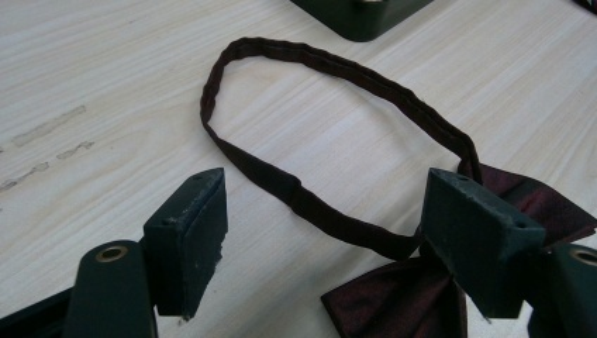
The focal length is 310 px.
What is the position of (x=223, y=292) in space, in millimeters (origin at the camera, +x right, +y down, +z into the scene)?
(-33, 54, 133)

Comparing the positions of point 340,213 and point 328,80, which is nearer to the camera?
point 340,213

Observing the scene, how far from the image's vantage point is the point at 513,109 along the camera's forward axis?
195mm

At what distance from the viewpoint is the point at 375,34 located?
21.4cm

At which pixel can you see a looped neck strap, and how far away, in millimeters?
(331, 133), 177 millimeters

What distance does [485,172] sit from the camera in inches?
6.25

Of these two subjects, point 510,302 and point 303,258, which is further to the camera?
point 303,258

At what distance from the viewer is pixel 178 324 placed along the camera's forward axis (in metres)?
0.126

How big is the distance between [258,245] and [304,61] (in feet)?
0.406

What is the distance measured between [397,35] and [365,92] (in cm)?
6.4

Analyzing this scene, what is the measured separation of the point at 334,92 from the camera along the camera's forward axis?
7.58 inches

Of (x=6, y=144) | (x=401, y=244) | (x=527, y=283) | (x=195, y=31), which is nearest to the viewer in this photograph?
(x=527, y=283)

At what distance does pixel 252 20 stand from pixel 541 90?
206 millimetres

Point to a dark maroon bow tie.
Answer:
[394,299]

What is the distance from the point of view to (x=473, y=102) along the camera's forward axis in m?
0.196

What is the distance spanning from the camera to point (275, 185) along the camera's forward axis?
0.155 m

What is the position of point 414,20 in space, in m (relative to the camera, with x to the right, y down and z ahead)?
(0.089, -0.114, 0.233)

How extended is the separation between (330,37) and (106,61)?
150 mm

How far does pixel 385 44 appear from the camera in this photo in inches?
8.58
